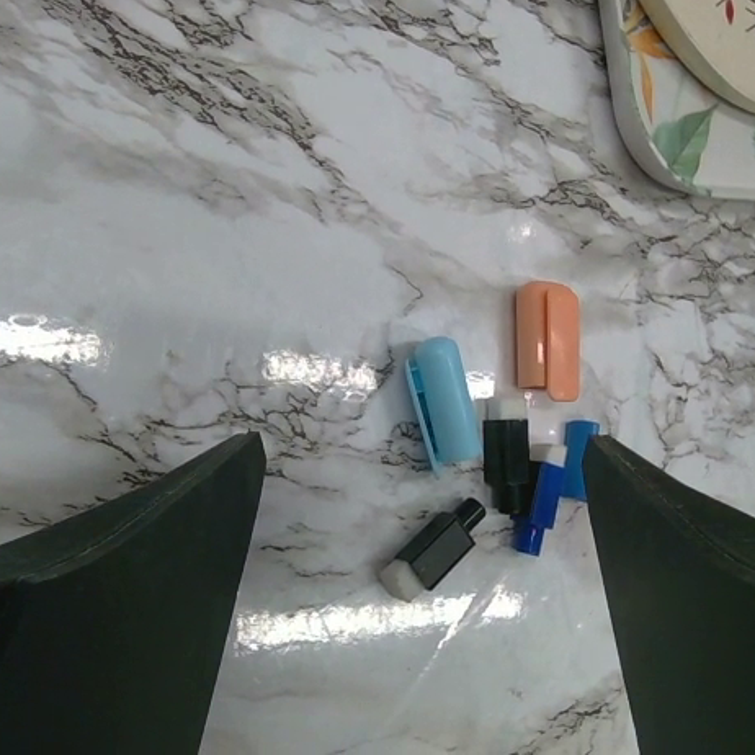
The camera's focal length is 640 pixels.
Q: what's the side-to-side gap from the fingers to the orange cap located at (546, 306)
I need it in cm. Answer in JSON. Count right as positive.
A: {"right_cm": 4.1}
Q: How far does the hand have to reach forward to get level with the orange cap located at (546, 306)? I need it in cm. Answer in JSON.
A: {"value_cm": 8.5}
